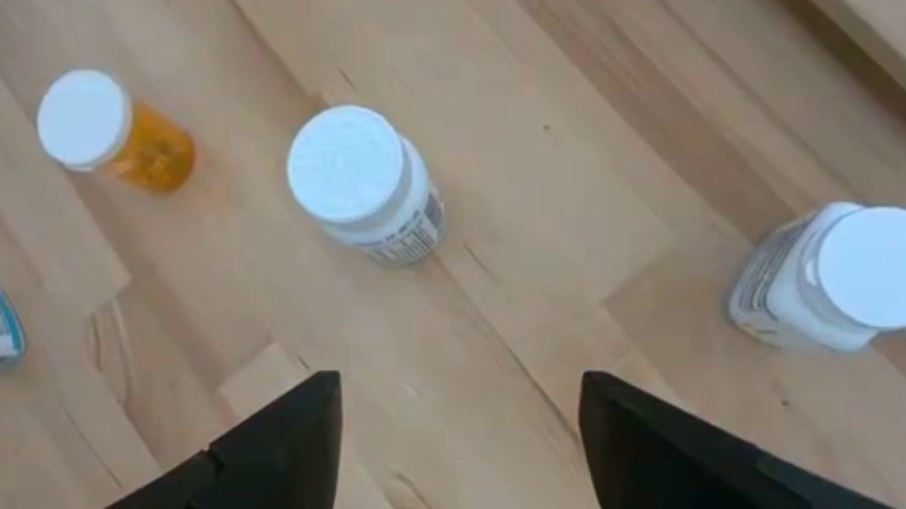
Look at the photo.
Suppose a camera move to centre the white cap @ <86, 101> is too small. Which side of centre will the white cap @ <86, 101> still be on, right or left?
left
Wiping the photo from its left edge toward its right edge, which gets reached sooner, the white-capped white bottle @ <361, 183> or the orange bottle @ <103, 133>?
the orange bottle
If the robot was trying to centre the orange bottle @ <103, 133>, did its aim overshoot to the right?
yes
To back away from the white cap @ <86, 101>, should the gripper move toward the left or right side of the image?
right
